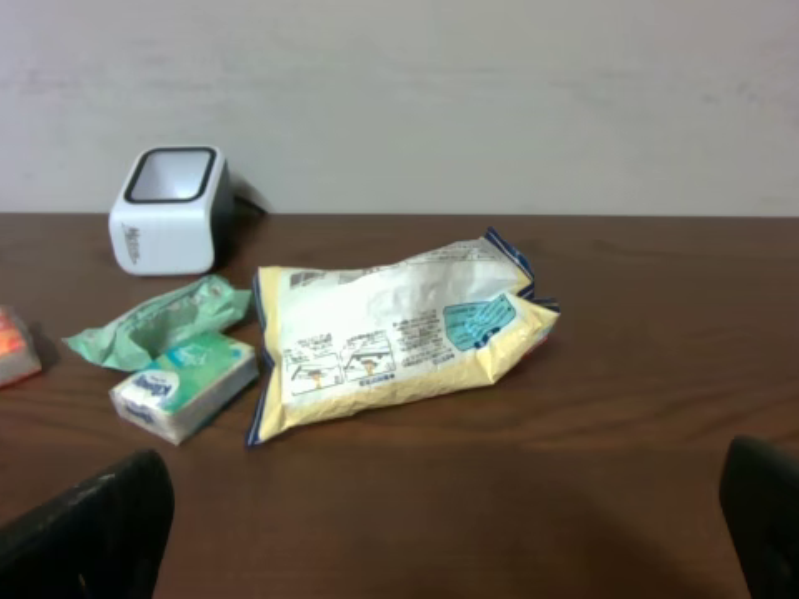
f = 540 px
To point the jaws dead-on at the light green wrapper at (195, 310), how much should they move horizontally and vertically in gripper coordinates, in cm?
The gripper should go 17.7 cm to the left and 10.0 cm down.
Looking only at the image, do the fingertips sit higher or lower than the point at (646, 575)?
The fingertips are higher in the image.
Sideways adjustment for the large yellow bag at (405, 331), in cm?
2.0 cm to the left, approximately.
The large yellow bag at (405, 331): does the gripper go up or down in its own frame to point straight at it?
To aim directly at the large yellow bag at (405, 331), the end effector must shift, in its own frame, down.
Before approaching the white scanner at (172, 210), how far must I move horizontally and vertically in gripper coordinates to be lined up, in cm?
In the tool frame, pointing the fingers straight at the white scanner at (172, 210) calls for a shift of 23.0 cm to the left and 5.3 cm down.
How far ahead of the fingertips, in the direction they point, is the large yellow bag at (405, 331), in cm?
22.1 cm more.
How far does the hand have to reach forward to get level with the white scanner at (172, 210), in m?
Approx. 0.379 m.
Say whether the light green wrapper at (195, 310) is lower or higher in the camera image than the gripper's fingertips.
In the camera image, the light green wrapper at (195, 310) appears higher than the gripper's fingertips.
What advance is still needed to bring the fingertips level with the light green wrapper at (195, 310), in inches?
11.0 in ahead.
